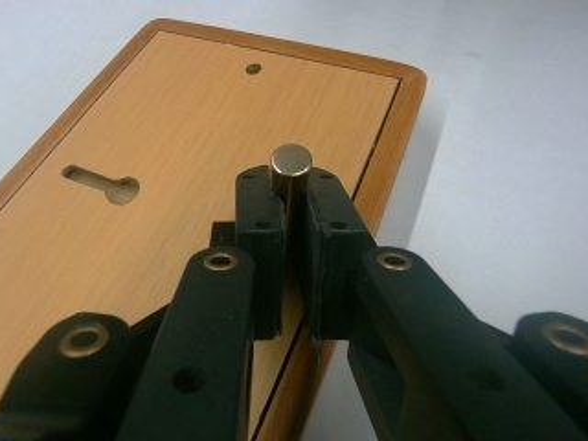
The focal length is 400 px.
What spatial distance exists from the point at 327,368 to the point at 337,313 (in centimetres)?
3.2

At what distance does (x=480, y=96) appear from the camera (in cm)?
17.1

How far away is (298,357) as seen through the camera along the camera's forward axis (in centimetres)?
9.4

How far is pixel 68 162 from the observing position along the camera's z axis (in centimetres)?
13.4

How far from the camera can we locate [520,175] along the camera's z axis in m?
0.148

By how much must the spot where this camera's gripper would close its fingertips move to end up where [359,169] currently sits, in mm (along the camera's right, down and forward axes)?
(25, -11, 17)

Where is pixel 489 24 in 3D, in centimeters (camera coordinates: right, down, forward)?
(9.2, -9.3, 19.7)

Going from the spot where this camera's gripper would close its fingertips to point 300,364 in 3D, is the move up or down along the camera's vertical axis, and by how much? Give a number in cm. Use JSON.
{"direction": "down", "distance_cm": 3.8}

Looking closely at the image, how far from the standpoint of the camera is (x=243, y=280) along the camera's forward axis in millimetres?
69

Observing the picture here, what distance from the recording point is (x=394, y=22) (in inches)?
8.00

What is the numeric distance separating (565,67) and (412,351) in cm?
17.5

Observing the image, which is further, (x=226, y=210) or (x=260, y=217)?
(x=226, y=210)

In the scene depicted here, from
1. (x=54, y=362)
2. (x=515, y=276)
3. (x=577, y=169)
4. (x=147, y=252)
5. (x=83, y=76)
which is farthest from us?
(x=83, y=76)

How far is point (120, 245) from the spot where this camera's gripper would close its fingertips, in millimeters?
47

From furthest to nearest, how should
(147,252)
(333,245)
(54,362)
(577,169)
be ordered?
(577,169)
(147,252)
(333,245)
(54,362)

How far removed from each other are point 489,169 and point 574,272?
0.142 ft

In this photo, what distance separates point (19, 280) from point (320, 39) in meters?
0.169

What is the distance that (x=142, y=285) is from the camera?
101 millimetres

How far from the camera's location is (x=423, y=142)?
160mm

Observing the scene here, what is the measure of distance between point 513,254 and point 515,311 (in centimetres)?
1.9

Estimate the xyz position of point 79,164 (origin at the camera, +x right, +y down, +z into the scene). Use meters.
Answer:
(-0.076, -0.020, 0.134)

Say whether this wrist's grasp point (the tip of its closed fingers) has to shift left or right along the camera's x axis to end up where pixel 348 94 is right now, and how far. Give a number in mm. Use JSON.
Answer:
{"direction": "right", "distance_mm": 24}

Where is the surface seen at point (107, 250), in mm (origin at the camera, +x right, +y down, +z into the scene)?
(-56, 9, 115)

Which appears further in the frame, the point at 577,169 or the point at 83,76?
the point at 83,76

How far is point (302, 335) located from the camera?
0.318 ft

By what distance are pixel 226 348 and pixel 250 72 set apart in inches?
5.02

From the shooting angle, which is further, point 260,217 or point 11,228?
point 11,228
